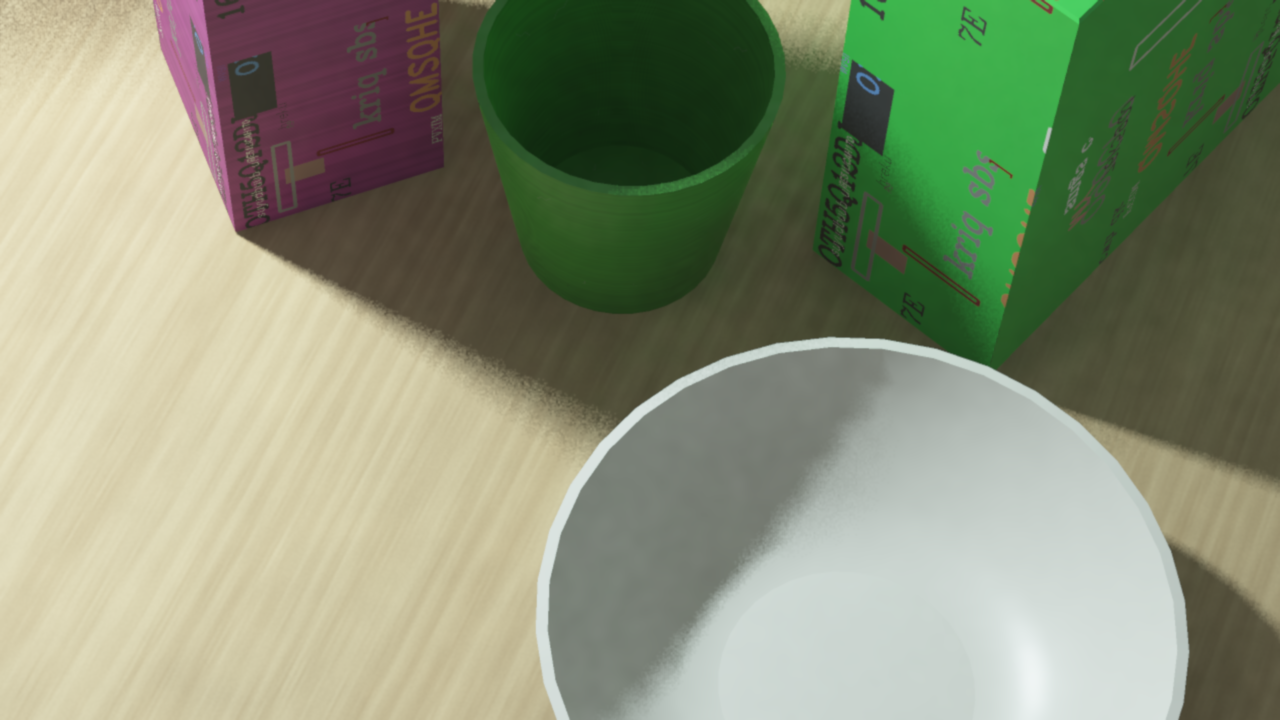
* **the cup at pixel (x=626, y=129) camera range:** 90.1 cm
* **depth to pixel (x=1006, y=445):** 82.6 cm
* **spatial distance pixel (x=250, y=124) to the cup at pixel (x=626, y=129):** 11.8 cm
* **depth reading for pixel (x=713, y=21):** 85.6 cm
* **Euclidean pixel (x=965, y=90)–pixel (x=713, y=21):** 10.1 cm
